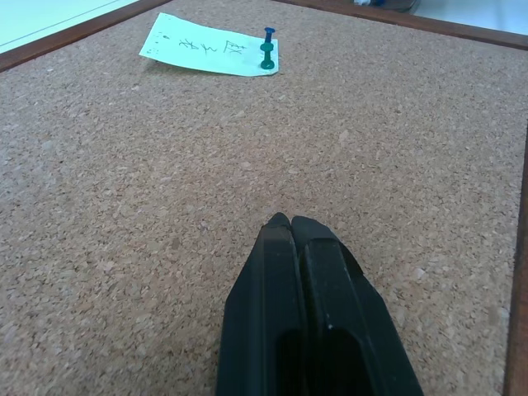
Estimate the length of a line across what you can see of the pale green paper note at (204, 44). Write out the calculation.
True size ~ 7.8 cm
Endpoints: (147, 37), (278, 55)
Apparent size = sqrt((278 - 147)**2 + (55 - 37)**2) = 132 px
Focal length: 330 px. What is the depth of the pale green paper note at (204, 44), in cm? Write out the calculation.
Depth = focal length * true size / apparent size = 330 * 7.8 / 132 = 19.5 cm
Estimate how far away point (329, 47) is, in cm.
20.4
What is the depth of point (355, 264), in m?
0.083
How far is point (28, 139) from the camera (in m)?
0.143
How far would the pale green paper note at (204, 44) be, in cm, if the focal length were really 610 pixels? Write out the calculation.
Depth = focal length * true size / apparent size = 610 * 7.8 / 132 = 36.0 cm
